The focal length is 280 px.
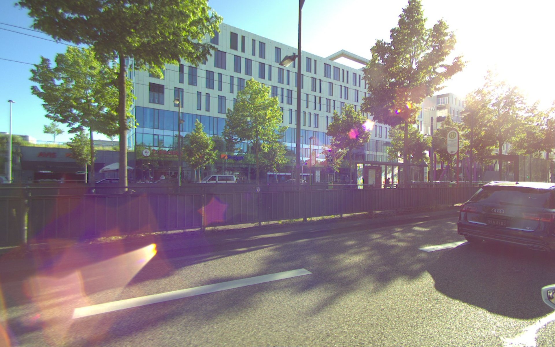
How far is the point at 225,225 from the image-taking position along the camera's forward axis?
21.7ft

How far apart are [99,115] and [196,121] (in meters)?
14.4

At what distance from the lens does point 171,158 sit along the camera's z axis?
4114 cm

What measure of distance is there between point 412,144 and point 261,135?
57.5 ft

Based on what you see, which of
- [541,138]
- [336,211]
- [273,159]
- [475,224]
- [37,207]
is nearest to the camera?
[37,207]

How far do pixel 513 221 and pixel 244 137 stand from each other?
17.1 meters

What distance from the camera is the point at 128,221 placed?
5257 mm

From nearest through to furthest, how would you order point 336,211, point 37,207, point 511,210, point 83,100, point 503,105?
point 37,207
point 511,210
point 336,211
point 83,100
point 503,105

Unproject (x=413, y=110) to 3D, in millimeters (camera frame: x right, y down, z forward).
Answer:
(5258, -2472, 11190)

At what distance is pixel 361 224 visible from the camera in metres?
8.08

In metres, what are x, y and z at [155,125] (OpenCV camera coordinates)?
(-17.34, -6.75, 39.91)

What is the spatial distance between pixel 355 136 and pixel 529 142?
13180 mm

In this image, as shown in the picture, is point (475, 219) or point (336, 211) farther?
point (336, 211)

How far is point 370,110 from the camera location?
10870mm

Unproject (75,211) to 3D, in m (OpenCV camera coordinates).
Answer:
(-3.44, 0.58, 4.80)

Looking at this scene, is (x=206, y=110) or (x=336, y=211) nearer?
(x=336, y=211)

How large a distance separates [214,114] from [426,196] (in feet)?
126

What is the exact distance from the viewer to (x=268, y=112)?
18.9 m

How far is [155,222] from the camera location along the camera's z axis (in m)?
5.56

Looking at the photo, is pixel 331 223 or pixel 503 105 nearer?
pixel 331 223

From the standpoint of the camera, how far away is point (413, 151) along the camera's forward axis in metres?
31.0

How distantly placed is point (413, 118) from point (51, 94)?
17132 mm

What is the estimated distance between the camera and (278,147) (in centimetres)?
3570
